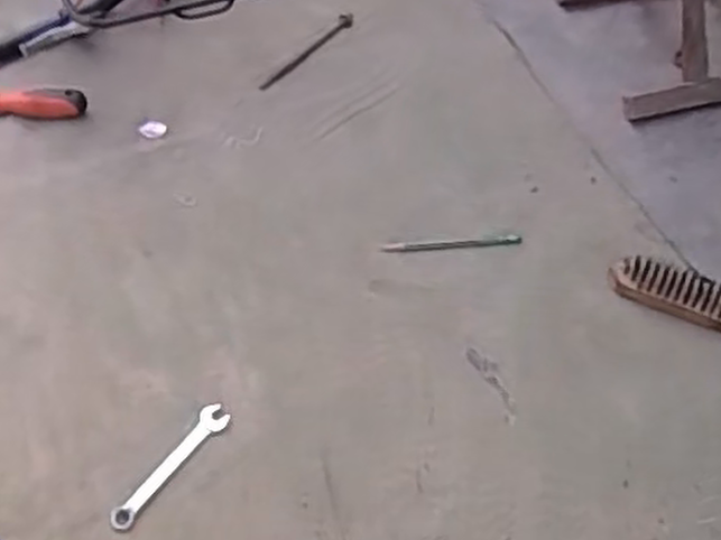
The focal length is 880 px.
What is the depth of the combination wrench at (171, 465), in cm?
79.7
